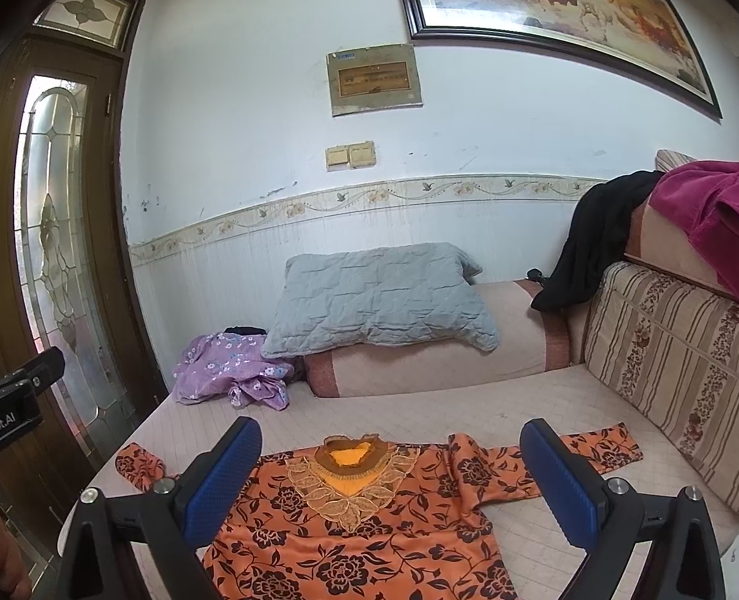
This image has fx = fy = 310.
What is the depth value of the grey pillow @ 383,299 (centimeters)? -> It's 83.0 cm away.
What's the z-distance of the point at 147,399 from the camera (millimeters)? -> Approximately 1102 mm.
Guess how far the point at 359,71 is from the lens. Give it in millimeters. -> Its depth is about 933 mm.
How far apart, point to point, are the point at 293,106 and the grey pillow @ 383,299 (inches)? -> Best guess: 32.1 in.
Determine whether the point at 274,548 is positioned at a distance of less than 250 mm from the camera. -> no
